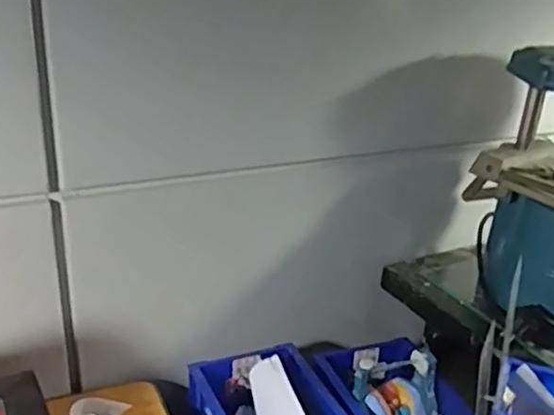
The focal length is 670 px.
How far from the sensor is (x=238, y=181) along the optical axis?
2.618 ft

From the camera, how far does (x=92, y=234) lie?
0.716m

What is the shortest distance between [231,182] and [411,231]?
28.7 centimetres

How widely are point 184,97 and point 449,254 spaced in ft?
1.403

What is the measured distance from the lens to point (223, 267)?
0.818 metres

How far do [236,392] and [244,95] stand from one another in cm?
34.8

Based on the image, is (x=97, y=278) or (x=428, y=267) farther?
(x=428, y=267)

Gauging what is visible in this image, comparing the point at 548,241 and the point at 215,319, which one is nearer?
the point at 548,241

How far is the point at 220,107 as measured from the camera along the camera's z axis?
774mm

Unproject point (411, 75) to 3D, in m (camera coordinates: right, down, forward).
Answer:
(0.171, -0.164, 0.843)

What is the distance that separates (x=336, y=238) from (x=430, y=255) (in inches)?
5.57

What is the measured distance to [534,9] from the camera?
36.96 inches

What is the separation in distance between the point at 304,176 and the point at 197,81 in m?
0.174

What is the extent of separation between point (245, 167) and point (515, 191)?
1.048 ft

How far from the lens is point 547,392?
55.8 cm

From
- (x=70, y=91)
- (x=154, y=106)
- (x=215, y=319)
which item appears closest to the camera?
(x=70, y=91)

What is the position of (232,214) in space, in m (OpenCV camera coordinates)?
(-0.051, 0.009, 0.806)

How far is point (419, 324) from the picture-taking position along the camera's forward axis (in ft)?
3.166

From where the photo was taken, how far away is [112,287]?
29.55 inches

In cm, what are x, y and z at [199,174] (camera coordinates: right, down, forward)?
(-8.6, -3.5, 77.0)

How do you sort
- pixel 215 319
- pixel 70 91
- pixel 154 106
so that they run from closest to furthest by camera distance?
1. pixel 70 91
2. pixel 154 106
3. pixel 215 319

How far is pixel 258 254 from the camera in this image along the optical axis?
0.837 m

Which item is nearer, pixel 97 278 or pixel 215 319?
pixel 97 278
